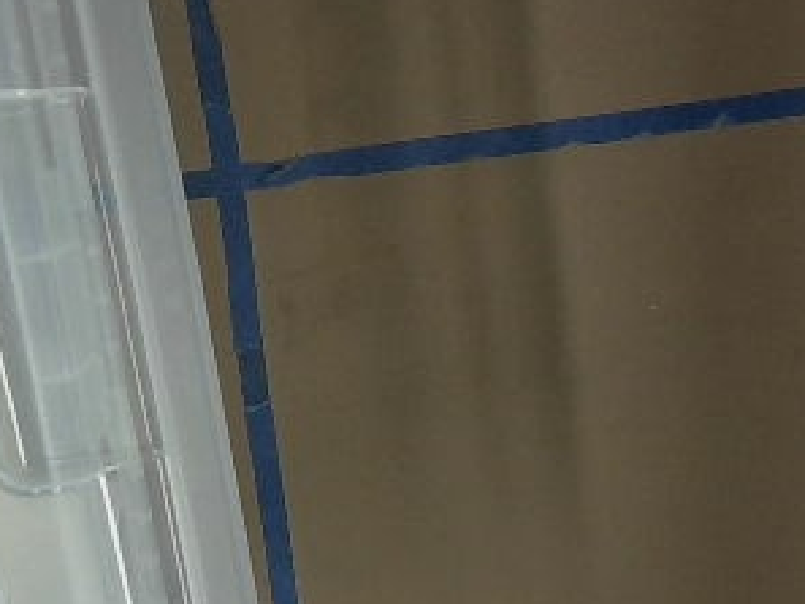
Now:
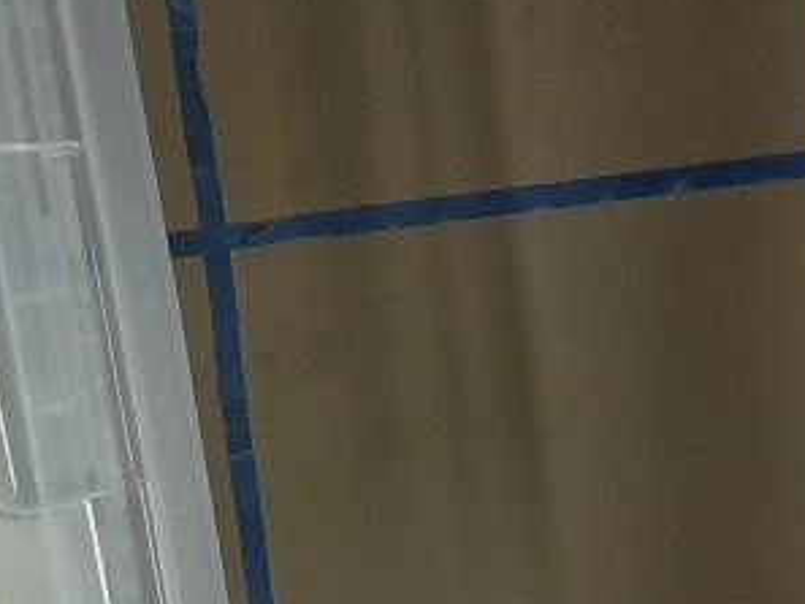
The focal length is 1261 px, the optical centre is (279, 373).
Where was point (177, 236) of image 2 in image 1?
[189, 178]
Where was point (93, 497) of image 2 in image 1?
[108, 471]
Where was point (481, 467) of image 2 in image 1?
[508, 417]
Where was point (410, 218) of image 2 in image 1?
[435, 155]
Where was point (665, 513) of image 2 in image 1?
[700, 463]
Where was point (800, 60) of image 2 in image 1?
out of view
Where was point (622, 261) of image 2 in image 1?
[659, 199]
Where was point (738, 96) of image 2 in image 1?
[786, 20]
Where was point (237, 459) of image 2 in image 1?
[252, 411]
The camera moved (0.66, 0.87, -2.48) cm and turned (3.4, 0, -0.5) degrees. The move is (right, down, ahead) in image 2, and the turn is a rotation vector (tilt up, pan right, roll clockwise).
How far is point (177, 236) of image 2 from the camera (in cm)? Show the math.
Same point in image 1: (189, 178)
Lens distortion: small
With the camera's turn undone = (189, 178) rotated by (-3.4, 0, 0.5) degrees = (191, 253)
Parallax in y = 253 - 236 = 17 px
Pixels from centre = 253 - 373 = -120 px
Depth = (focal length * move down - pixels from centre * move ahead) / parallax = (1261 * 0.87 - (-120) * (-2.48)) / 17 = (1097.07 - 297.6) / 17 = 799.47 / 17 = 47.0 cm
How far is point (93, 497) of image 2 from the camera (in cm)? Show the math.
Same point in image 1: (108, 471)
Lens distortion: small
With the camera's turn undone = (108, 471) rotated by (-3.4, 0, 0.5) degrees = (106, 545)
Parallax in y = 545 - 497 = 48 px
Pixels from centre = 545 - 373 = 172 px
Depth = (focal length * move down - pixels from centre * move ahead) / parallax = (1261 * 0.87 - 172 * (-2.48)) / 48 = (1097.07 - (-426.56)) / 48 = 1523.63 / 48 = 31.7 cm
